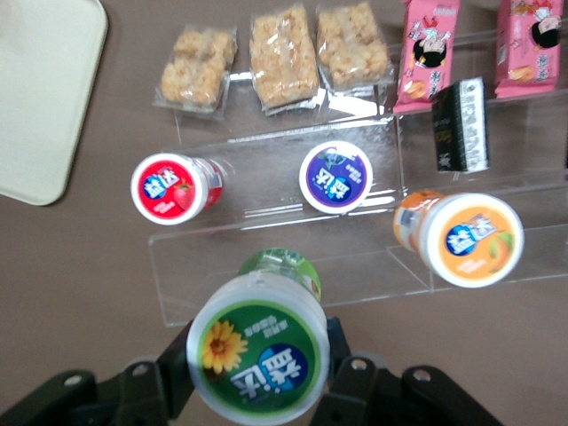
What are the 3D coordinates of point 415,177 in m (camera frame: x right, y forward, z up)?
(0.155, 0.415, 0.044)

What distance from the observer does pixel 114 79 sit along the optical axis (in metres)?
0.416

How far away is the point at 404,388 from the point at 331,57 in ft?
1.125

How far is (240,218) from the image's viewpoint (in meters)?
0.426

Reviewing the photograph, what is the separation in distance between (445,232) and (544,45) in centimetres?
28.0

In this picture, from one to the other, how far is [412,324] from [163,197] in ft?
1.147

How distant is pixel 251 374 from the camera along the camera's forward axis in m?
0.124

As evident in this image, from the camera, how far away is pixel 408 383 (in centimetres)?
9.8

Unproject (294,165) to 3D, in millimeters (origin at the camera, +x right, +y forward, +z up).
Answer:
(8, 417, 58)

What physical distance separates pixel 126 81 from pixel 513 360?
60.8 cm

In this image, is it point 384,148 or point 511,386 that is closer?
point 384,148

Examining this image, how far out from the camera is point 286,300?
121mm

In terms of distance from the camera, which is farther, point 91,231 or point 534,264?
point 91,231

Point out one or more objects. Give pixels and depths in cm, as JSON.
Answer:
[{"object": "gum", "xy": [260, 348], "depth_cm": 12.3}]

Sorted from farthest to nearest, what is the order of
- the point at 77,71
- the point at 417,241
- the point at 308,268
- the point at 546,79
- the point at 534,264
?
1. the point at 77,71
2. the point at 546,79
3. the point at 534,264
4. the point at 417,241
5. the point at 308,268

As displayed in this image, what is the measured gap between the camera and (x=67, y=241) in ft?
1.444

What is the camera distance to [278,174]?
1.370 ft

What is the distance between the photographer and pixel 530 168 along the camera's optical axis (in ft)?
1.350
